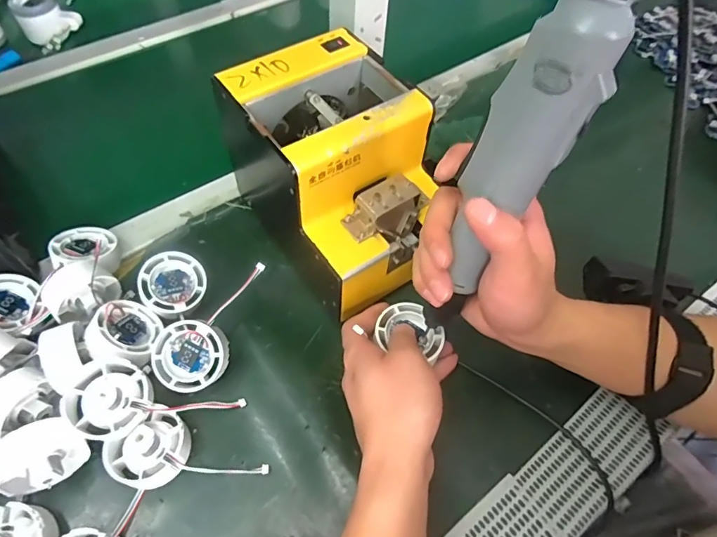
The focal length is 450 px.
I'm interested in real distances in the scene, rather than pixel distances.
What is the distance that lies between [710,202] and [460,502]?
46.6 cm

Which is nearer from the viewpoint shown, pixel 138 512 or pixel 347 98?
pixel 138 512

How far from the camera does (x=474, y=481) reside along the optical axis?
32.4cm

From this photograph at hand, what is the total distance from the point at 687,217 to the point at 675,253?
0.162 feet

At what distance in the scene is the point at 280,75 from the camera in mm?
347

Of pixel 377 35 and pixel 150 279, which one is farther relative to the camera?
pixel 377 35

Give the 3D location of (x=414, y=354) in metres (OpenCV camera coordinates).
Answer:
(0.036, 0.056, 0.294)

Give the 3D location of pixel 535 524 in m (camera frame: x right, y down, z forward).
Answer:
(0.122, 0.176, 0.313)

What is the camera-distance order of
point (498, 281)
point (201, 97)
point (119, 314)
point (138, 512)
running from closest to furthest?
1. point (498, 281)
2. point (138, 512)
3. point (119, 314)
4. point (201, 97)

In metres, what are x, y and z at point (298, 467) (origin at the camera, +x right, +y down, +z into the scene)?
(-0.044, 0.145, 0.326)

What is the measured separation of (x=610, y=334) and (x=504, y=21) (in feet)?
3.78

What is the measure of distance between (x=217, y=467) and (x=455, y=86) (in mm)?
485

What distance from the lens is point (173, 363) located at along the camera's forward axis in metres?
0.34

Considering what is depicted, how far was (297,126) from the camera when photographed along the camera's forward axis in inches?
15.48

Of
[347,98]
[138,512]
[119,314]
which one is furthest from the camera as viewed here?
[347,98]

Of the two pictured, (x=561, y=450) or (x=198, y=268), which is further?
(x=198, y=268)

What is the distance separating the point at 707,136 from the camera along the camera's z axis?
22.46 inches

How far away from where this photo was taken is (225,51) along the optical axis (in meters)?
0.77

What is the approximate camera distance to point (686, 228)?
1.836 ft

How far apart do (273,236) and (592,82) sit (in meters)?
0.31

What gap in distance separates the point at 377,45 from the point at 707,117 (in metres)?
0.44

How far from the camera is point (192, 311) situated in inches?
14.86

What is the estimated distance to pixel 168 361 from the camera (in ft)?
1.13
